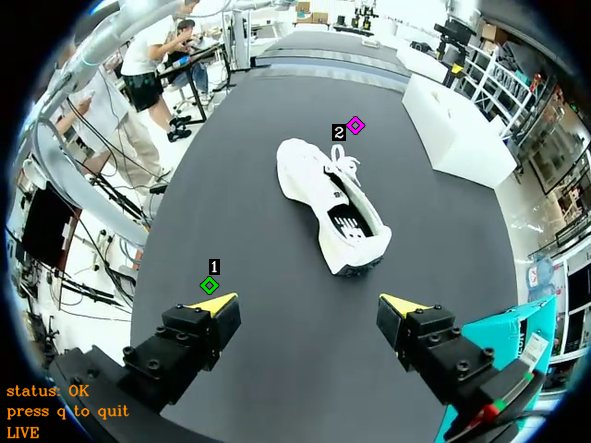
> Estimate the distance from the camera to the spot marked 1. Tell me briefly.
Approximately 296 millimetres.
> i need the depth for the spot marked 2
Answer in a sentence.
Its depth is about 483 millimetres.
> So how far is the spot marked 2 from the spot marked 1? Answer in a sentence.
The distance is about 526 millimetres.
